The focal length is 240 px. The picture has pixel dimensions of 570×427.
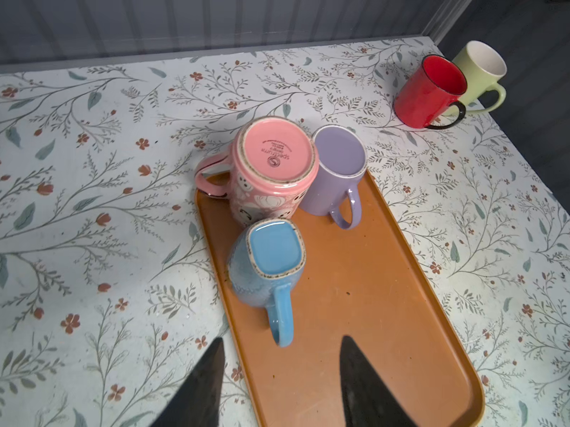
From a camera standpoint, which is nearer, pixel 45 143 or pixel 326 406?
pixel 326 406

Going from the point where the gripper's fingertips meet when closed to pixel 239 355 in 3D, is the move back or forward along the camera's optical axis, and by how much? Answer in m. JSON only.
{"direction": "forward", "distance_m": 0.156}

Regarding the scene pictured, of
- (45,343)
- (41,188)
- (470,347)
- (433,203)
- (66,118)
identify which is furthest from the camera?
(433,203)

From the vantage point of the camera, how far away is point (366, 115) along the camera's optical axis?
45.7 centimetres

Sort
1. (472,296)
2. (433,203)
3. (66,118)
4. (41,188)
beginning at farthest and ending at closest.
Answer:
1. (433,203)
2. (472,296)
3. (66,118)
4. (41,188)

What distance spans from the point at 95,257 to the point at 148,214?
6.8 centimetres

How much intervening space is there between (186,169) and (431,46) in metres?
0.663

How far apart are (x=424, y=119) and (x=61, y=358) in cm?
60.3

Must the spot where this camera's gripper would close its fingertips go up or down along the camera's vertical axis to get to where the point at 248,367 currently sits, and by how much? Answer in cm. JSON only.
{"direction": "down", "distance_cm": 10.4}

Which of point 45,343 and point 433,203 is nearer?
point 45,343

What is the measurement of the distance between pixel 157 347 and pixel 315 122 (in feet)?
1.235

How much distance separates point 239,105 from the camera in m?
0.392

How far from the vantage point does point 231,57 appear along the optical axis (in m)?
0.426

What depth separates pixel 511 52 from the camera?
0.535 meters

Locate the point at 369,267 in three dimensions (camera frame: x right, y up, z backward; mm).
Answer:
(118, -70, -337)

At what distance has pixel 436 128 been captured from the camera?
0.445 meters

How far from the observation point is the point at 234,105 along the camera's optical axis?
0.388 meters

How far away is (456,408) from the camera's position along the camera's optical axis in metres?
0.295

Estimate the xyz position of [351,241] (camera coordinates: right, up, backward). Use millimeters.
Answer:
(95, -37, -345)

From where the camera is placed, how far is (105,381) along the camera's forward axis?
0.228 m

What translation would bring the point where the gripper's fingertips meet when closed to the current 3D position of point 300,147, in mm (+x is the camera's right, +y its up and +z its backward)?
(18, 112, -145)

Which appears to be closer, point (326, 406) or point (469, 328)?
point (326, 406)

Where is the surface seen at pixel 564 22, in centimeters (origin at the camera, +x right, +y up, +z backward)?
(52.4, 33.6, -45.9)

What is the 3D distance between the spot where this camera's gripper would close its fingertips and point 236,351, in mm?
185

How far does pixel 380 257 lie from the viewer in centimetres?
34.7

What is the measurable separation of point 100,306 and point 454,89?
0.615 m

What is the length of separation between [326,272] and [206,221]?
0.168 metres
